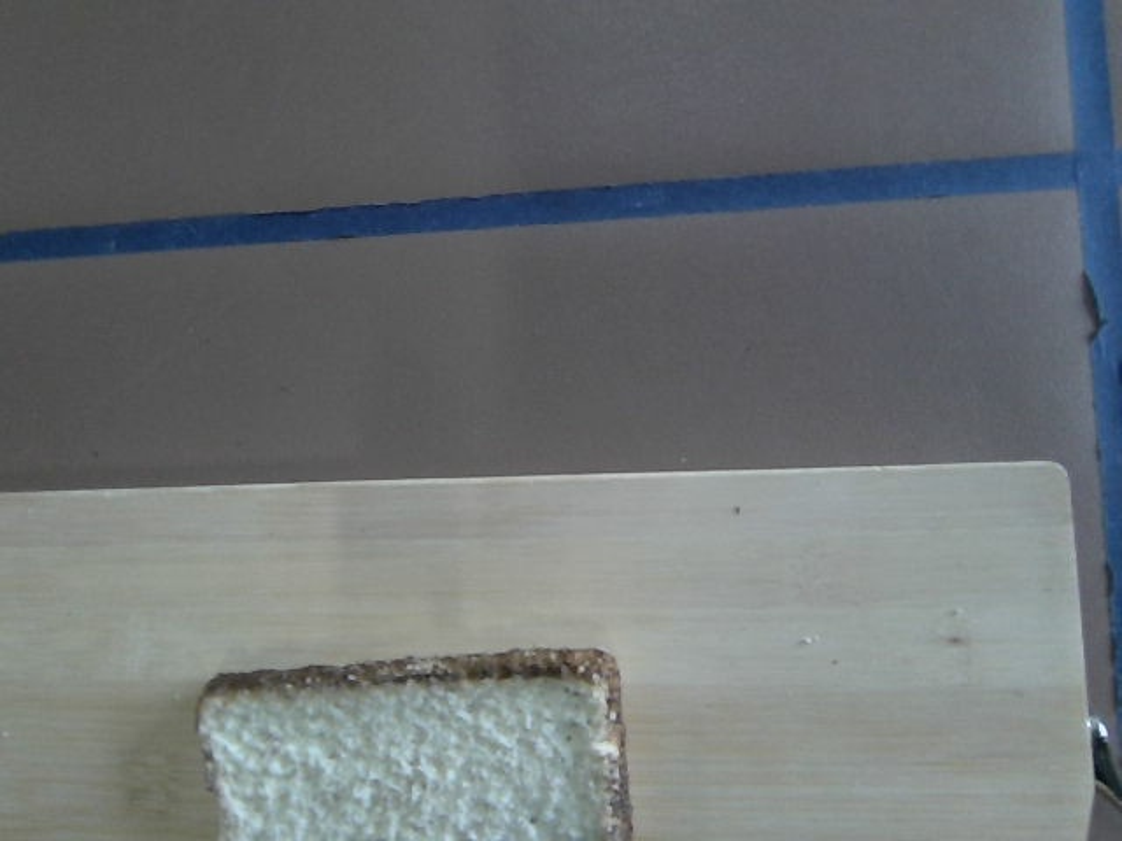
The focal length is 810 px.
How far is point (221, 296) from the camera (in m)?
0.250
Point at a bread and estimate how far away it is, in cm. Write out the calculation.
Location: (468, 745)
Edge pixels: (202, 744), (623, 744)
Size in the image = 623 - 202 = 421 px
Real size ≈ 11.1 cm
Distance from the camera = focal length × real size / size in the image = 810 × 11.1 / 421 = 21.4 cm
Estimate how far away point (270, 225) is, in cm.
25.0
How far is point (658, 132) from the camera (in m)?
0.237
